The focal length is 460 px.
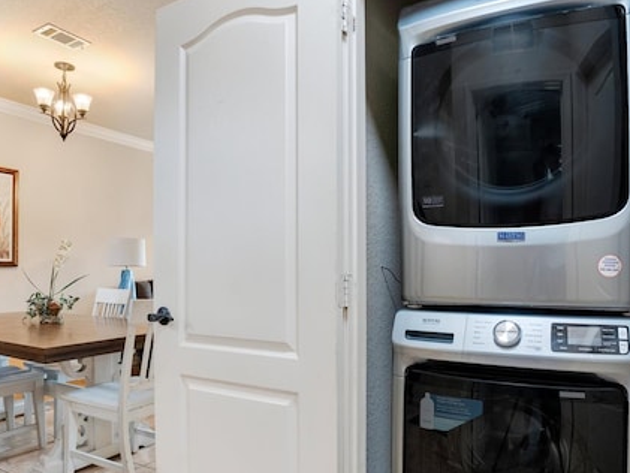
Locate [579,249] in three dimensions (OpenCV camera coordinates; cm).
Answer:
(69, 3, 114)

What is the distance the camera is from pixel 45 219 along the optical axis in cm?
471

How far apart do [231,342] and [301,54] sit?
3.06 feet

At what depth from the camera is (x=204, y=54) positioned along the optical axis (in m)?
1.64

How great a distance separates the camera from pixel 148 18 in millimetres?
2962

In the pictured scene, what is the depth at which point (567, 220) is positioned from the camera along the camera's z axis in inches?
46.4

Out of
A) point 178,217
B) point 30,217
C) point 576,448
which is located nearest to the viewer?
point 576,448

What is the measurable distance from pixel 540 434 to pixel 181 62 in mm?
1659

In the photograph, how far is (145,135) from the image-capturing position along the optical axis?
550cm

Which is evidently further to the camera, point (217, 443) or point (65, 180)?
point (65, 180)

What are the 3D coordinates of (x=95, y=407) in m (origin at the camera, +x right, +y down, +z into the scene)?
(-1.11, 0.87, 2.33)

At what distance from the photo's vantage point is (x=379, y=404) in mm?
1751

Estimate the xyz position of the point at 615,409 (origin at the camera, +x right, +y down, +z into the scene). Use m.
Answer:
(0.74, 0.43, 1.05)

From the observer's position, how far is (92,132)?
202 inches

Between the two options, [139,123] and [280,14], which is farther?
[139,123]

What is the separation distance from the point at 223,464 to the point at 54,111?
324 cm

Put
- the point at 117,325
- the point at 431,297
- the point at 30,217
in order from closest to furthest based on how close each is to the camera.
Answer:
1. the point at 431,297
2. the point at 117,325
3. the point at 30,217

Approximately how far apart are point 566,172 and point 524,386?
0.58 meters

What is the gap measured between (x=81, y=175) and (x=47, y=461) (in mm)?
3370

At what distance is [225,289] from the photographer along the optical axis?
1.53 metres

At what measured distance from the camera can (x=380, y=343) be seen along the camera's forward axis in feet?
5.74

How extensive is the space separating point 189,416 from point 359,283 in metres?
0.78

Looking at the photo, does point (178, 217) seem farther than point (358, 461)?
Yes
